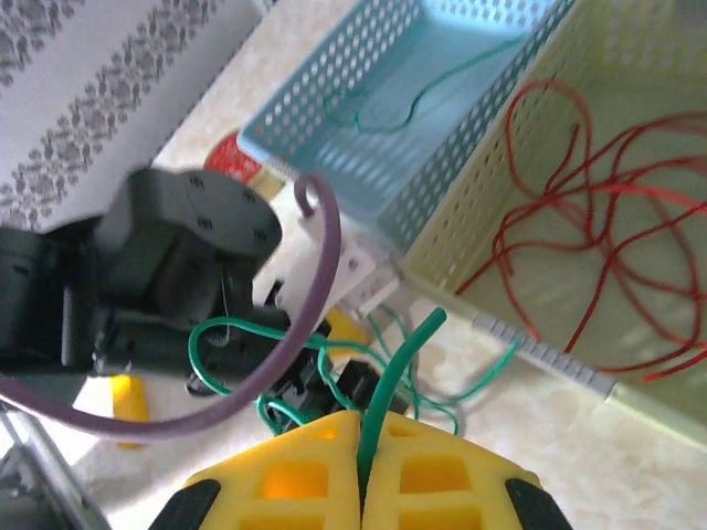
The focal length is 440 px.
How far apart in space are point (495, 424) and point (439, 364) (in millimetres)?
60

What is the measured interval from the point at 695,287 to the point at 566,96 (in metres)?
0.19

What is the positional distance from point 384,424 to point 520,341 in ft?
0.62

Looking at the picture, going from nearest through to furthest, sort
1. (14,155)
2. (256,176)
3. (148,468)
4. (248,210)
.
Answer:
(248,210) → (148,468) → (256,176) → (14,155)

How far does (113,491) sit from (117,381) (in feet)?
0.35

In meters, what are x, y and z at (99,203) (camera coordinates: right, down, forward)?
(-0.398, -0.104, 0.677)

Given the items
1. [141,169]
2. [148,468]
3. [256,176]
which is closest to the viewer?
[141,169]

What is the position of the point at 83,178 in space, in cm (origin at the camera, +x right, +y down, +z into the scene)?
(-40.6, -13.7, 64.7)

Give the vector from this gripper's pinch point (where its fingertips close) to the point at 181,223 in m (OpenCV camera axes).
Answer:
(-0.071, -0.054, 0.084)

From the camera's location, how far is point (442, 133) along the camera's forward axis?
1.448ft

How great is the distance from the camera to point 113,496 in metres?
0.41

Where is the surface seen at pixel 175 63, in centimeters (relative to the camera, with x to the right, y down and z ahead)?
(-28.6, -33.1, 69.0)

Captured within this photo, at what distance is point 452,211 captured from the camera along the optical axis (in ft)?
1.04

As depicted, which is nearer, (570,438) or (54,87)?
(570,438)

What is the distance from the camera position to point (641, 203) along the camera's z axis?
1.091 ft

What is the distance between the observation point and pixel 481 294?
353mm

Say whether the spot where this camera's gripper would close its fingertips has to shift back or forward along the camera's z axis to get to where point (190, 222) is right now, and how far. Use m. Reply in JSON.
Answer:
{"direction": "forward", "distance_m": 0.087}

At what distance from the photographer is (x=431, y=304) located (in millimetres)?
369

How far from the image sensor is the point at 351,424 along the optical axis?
0.270 ft

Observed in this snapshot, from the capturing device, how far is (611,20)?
34.1 cm

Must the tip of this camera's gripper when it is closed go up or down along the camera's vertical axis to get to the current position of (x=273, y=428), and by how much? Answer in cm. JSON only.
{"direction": "down", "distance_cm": 6.4}

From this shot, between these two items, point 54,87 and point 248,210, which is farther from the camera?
point 54,87

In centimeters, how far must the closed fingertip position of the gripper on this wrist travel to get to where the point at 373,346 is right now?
28.2

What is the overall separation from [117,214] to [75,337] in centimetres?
6.2

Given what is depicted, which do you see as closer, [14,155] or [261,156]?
[261,156]

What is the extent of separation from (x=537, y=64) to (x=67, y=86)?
23.75 inches

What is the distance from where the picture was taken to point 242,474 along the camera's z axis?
6.5cm
